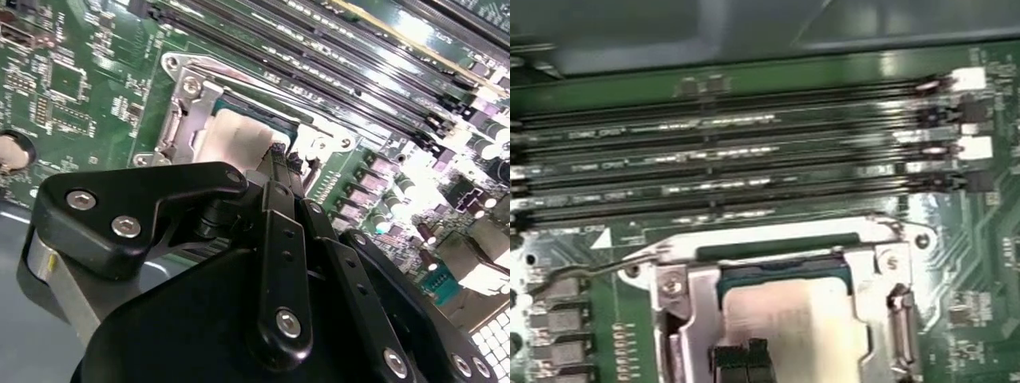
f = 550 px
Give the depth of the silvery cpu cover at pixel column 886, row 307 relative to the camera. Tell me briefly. About 0.178 m.
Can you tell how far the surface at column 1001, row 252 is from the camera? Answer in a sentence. That's 0.188 m.
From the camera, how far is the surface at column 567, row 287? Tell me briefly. About 0.163 m from the camera.
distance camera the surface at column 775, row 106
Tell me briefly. 0.173 m from the camera.
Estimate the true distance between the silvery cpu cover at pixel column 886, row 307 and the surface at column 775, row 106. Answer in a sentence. They're about 0.072 m apart.
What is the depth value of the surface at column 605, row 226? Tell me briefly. About 0.170 m.
